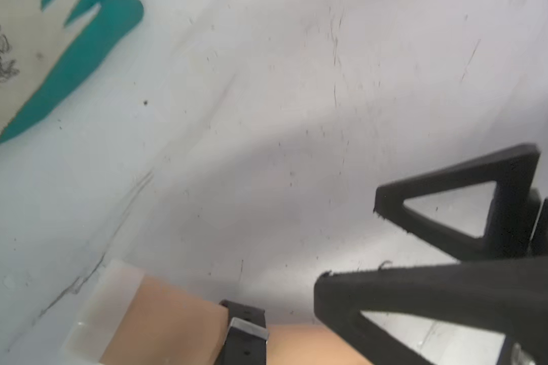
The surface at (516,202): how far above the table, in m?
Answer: It's 0.123 meters up.
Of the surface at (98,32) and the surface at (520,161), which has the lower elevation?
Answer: The surface at (98,32) is lower.
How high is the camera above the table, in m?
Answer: It's 0.264 meters up.
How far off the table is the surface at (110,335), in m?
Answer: It's 0.080 meters up.
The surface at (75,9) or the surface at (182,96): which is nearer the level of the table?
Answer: It's the surface at (182,96).
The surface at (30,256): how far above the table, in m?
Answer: Its height is 0.000 meters.
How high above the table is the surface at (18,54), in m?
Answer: Its height is 0.016 meters.
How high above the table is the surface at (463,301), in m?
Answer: Its height is 0.183 meters.
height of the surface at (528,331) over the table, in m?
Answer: Its height is 0.193 meters.
